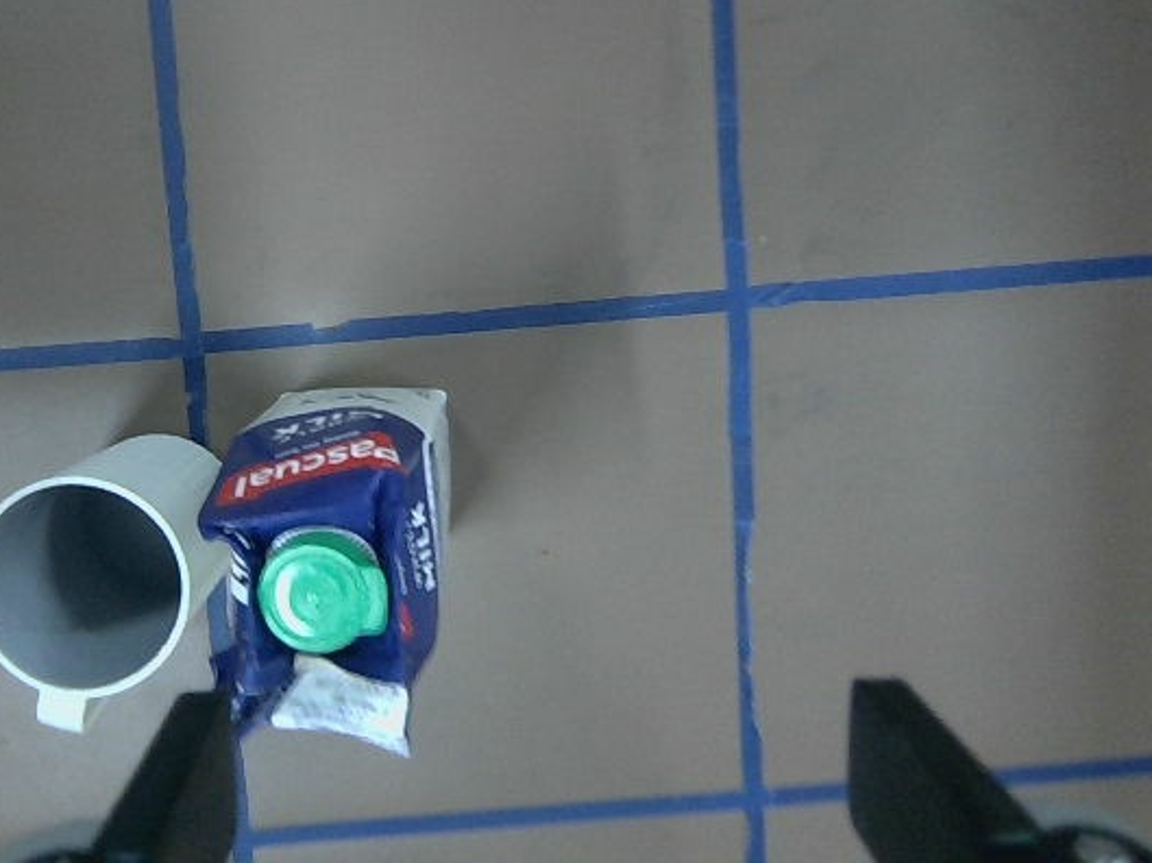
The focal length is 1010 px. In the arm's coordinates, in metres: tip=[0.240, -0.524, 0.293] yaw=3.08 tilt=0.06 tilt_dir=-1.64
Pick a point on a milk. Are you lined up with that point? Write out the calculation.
Milk: at (329, 569)
Going straight down, the gripper lands at: (488, 434)
Error right in the image ≈ -0.047 m
Error up in the image ≈ -0.007 m
Image right, in the arm's axes = (cos(yaw), sin(yaw)) = (cos(3.08), sin(3.08)) = (-0.998, 0.062)
Image up, in the arm's axes = (-sin(yaw), cos(yaw)) = (-0.062, -0.998)
Move = error right × image right + error up × image up = -0.047 × (-0.998, 0.062) + (-0.007) × (-0.062, -0.998) = (0.047, 0.004) m
Target = tip + move = (0.240, -0.524) + (0.047, 0.004) = (0.287, -0.520) m
Distance to move = √(0.047² + 0.004²) = 0.047 m
Lined up (within 0.02 m)? 0.047 ≥ 0.02, so no
